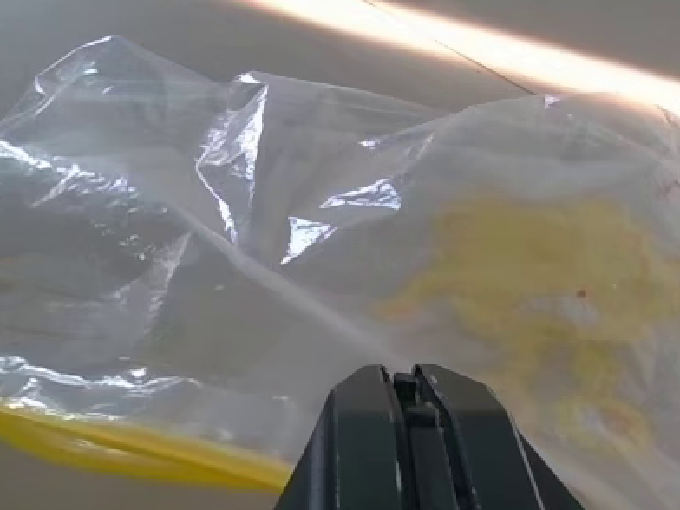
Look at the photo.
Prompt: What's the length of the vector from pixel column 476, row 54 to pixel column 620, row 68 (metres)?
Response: 0.052 metres

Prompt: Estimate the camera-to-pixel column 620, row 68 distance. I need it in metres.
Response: 0.255 metres

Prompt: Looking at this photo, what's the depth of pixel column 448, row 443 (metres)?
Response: 0.071 metres

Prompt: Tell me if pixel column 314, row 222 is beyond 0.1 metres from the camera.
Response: Yes

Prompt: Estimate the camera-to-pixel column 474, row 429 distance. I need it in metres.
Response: 0.072 metres

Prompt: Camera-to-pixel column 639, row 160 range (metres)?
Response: 0.175 metres

